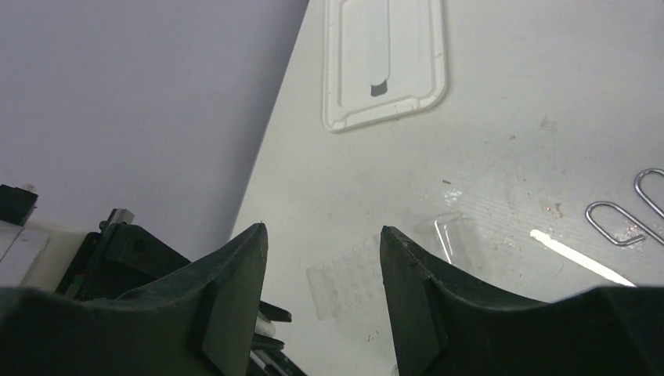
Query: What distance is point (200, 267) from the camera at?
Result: About 9.2 centimeters
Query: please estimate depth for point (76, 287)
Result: About 17.2 centimeters
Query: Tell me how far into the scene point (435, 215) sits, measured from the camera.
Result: About 44.5 centimeters
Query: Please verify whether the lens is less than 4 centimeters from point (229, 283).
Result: No
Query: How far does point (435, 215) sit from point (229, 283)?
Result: About 39.1 centimeters
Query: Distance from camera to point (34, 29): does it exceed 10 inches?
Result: Yes
